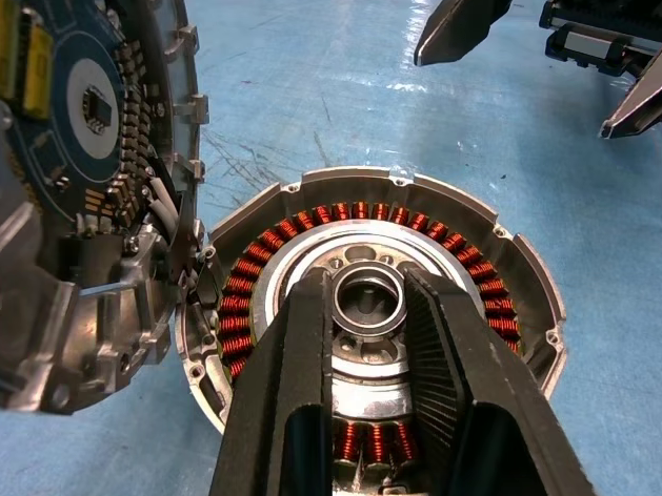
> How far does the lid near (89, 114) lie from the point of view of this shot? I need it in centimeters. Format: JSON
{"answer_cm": 6.9}
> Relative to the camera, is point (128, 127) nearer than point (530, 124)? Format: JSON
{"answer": true}
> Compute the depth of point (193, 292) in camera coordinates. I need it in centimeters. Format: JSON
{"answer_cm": 10.4}
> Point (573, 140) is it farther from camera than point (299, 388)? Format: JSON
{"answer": true}
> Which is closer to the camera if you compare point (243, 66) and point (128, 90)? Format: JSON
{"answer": "point (128, 90)"}
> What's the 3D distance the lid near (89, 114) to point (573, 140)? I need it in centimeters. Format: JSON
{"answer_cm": 21.9}
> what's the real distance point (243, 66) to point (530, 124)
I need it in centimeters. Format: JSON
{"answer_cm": 16.8}
